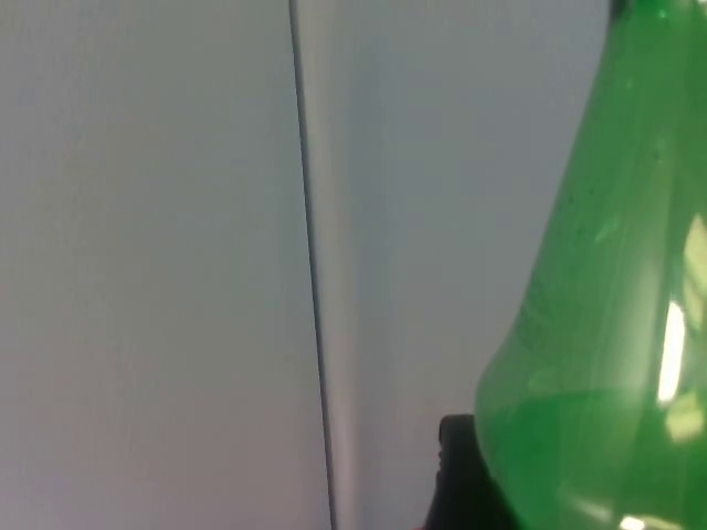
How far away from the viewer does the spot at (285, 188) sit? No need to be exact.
About 9 in.
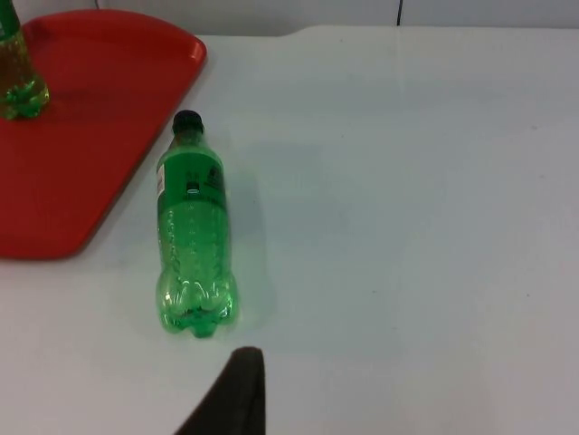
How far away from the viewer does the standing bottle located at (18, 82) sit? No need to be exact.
About 23 in.
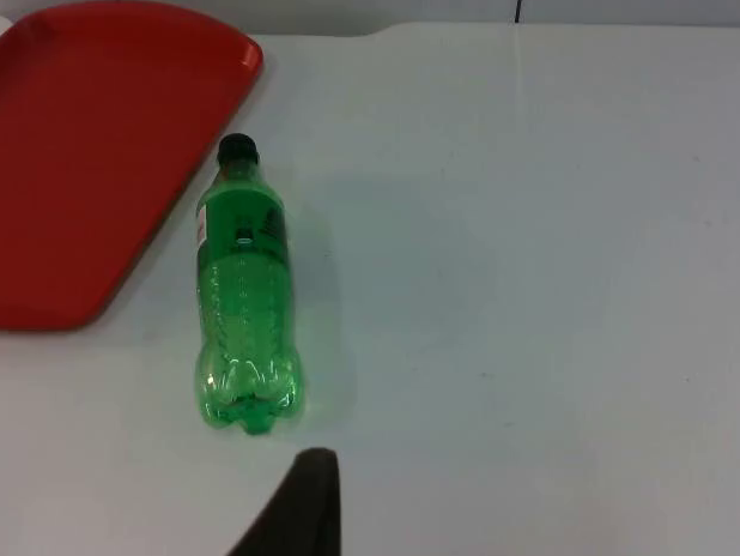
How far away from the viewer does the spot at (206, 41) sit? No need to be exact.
About 27 in.
